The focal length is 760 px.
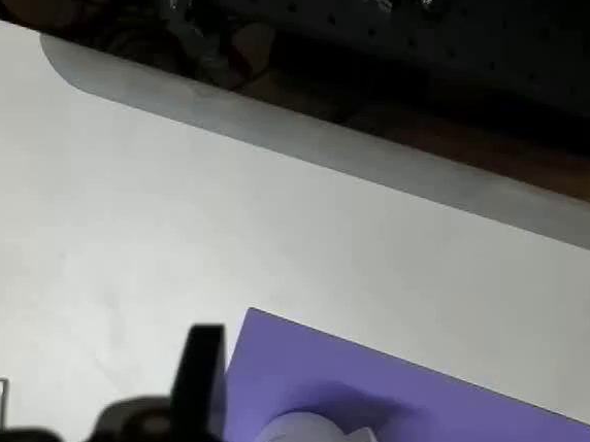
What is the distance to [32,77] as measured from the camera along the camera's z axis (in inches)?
24.61

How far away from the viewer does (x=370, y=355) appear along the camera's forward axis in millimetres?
605

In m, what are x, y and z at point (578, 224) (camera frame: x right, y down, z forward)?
(0.221, 0.003, 0.595)

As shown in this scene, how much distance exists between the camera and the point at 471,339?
599 millimetres

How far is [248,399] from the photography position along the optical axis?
2.026 ft

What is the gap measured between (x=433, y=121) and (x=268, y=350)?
0.956 metres

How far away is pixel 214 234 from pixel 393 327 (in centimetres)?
16.3

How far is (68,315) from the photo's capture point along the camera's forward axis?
0.631m

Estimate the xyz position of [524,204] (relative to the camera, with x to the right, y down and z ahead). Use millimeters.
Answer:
(181, -12, 600)

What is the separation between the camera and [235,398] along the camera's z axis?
0.619 m

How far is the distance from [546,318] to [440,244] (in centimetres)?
10.1

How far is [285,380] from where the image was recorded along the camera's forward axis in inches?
24.16

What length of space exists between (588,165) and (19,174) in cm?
116.6

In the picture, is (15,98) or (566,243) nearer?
(566,243)

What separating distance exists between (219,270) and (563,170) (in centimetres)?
105.9

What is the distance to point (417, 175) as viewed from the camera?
1.991 feet

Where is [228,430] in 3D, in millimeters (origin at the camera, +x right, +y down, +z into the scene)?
(-56, 175, 621)

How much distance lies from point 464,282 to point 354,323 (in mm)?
93

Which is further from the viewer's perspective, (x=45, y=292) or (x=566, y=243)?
(x=45, y=292)

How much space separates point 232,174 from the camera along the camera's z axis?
611 mm
